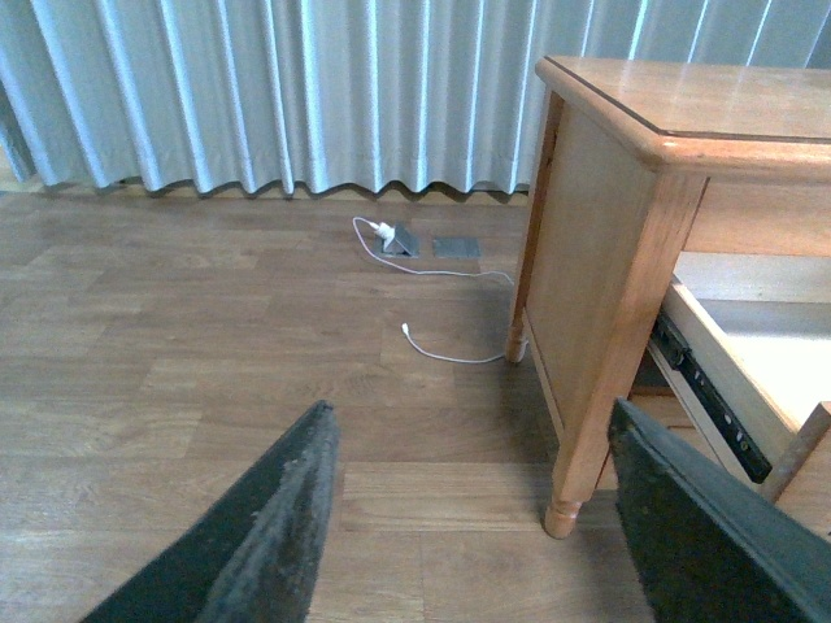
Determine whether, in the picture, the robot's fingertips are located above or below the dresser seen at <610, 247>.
In the picture, the robot's fingertips are below the dresser seen at <610, 247>.
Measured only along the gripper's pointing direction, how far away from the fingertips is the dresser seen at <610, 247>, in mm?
The dresser seen at <610, 247>: 369 mm.
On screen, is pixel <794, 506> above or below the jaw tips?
Pixel <794, 506> appears below the jaw tips in the photo.
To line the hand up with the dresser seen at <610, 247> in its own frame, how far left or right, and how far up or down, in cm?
Move the gripper 17.2 cm right and 11.2 cm down.
